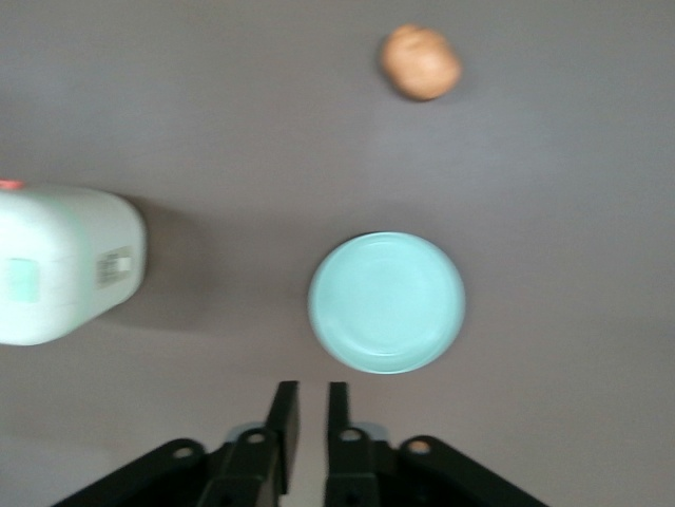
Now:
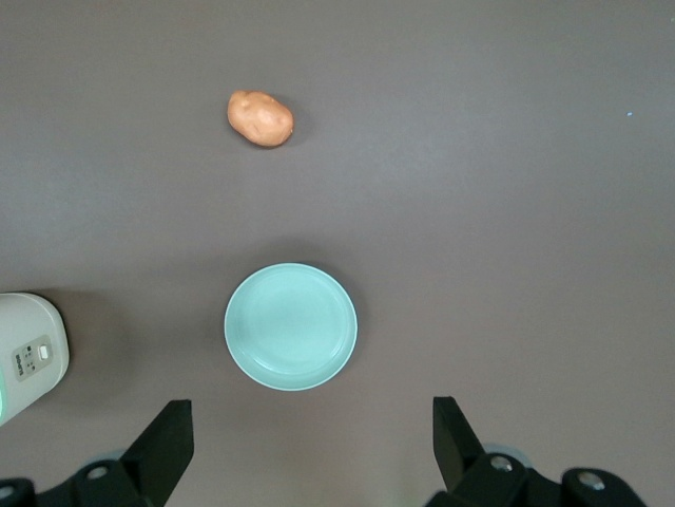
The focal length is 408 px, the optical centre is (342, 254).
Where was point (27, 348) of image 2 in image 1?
[110, 256]
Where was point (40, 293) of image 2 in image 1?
[130, 199]
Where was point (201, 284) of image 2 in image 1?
[299, 233]
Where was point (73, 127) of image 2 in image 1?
[205, 26]
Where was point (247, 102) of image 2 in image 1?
[416, 40]
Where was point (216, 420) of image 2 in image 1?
[275, 380]
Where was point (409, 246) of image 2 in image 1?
[537, 249]
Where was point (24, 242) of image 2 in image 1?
[124, 141]
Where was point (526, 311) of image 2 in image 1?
[645, 352]
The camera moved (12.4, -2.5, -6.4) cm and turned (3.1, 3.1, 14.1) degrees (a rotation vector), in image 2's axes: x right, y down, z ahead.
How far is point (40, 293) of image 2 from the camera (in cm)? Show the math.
In image 1: (130, 199)
Lens distortion: small
Without the rotation = (130, 199) rotated by (-3.1, -3.1, -14.1) degrees = (97, 277)
Shift in x = 97 - 40 = 57 px
Pixels from centre = 97 - 342 = -245 px
Depth = (focal length * move right - pixels from centre * move ahead) / shift = (408 * 12.4 - (-245) * (-6.4)) / 57 = (5059.2 - 1568) / 57 = 3491.2 / 57 = 61.2 cm
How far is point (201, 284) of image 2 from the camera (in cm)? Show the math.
In image 1: (299, 233)
Lens distortion: small
Without the rotation = (299, 233) rotated by (-3.1, -3.1, -14.1) degrees = (276, 269)
Shift in x = 276 - 201 = 75 px
Pixels from centre = 276 - 342 = -66 px
Depth = (focal length * move right - pixels from centre * move ahead) / shift = (408 * 12.4 - (-66) * (-6.4)) / 75 = (5059.2 - 422.4) / 75 = 4636.8 / 75 = 61.8 cm
